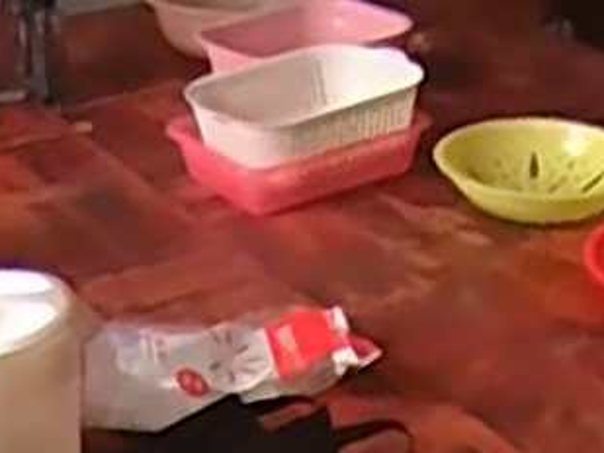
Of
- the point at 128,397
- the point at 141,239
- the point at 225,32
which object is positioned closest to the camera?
the point at 128,397

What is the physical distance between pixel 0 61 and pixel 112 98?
0.620ft

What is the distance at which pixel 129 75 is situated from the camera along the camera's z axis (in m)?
2.23

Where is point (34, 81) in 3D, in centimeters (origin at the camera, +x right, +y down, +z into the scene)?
(-43.1, -23.4, 220.6)

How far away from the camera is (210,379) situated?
4.270 feet

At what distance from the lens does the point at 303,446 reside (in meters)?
1.06

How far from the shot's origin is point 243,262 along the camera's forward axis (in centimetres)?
155.3

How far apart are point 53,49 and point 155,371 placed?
1.02 meters

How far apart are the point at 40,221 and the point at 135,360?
0.45 m

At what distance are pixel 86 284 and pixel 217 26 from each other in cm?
81.6

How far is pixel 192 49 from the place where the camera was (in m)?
2.31

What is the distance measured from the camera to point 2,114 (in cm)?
201.9

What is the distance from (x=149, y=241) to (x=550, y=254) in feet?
1.59

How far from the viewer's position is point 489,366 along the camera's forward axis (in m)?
1.39

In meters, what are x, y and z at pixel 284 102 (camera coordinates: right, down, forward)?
(-0.024, -0.166, 1.839)

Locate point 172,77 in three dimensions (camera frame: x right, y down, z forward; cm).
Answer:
(-21.8, -25.2, 231.9)

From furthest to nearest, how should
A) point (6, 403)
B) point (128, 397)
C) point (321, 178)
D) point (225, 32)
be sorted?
1. point (225, 32)
2. point (321, 178)
3. point (128, 397)
4. point (6, 403)

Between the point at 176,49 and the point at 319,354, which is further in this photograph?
the point at 176,49

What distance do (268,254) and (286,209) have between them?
0.695ft

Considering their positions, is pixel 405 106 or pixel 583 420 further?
pixel 405 106

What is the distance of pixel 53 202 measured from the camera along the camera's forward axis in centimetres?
180.0

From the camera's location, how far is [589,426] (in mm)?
1314

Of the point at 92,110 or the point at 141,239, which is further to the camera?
the point at 92,110
